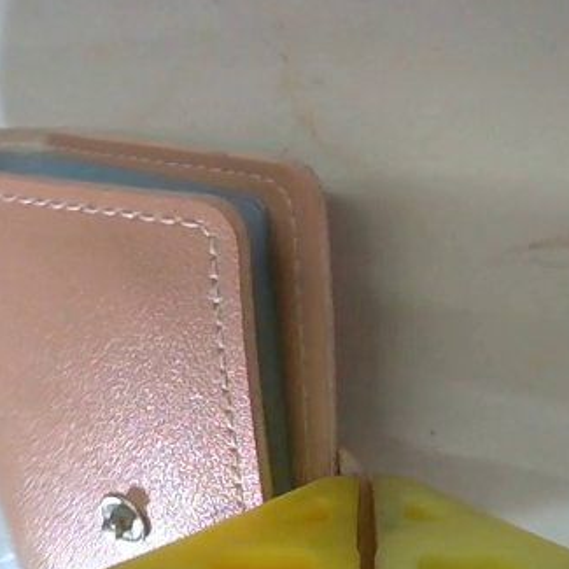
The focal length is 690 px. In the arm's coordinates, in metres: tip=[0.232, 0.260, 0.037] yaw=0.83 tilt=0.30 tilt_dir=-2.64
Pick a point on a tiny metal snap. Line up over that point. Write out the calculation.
Tiny metal snap: pixel (119, 513)
Going straight down, the gripper lands at: (408, 416)
Offset right in the image ~ -0.042 m
Offset up in the image ~ -0.012 m
Image right, in the arm's axes = (cos(yaw), sin(yaw)) = (cos(0.83), sin(0.83)) = (0.675, 0.738)
Image up, in the arm's axes = (-sin(yaw), cos(yaw)) = (-0.738, 0.675)
Move = offset right * image right + offset up * image up = -0.042 * (0.675, 0.738) + (-0.012) * (-0.738, 0.675) = (-0.019, -0.039) m
Goal = tip + move = (0.232, 0.260) + (-0.019, -0.039) = (0.213, 0.221) m
Distance to move = sqrt((-0.019)**2 + (-0.039)**2) = 0.043 m
Lined up already (within 0.02 m)? 0.043 >= 0.02, so no
